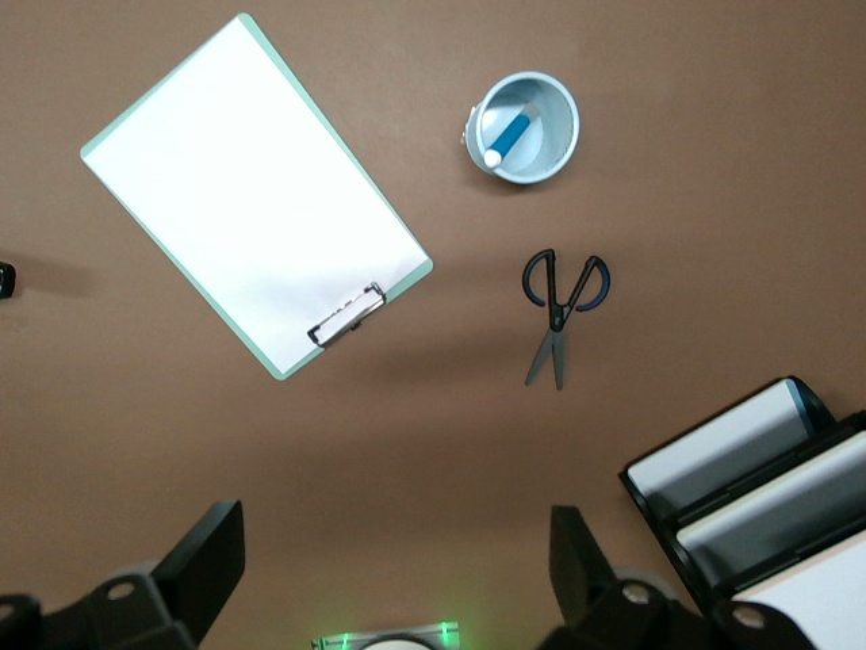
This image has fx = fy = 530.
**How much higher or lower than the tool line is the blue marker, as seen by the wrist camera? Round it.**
Just 0.19 m up.

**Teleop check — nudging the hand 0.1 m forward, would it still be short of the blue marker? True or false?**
True

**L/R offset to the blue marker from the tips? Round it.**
0.08 m to the right, roughly.

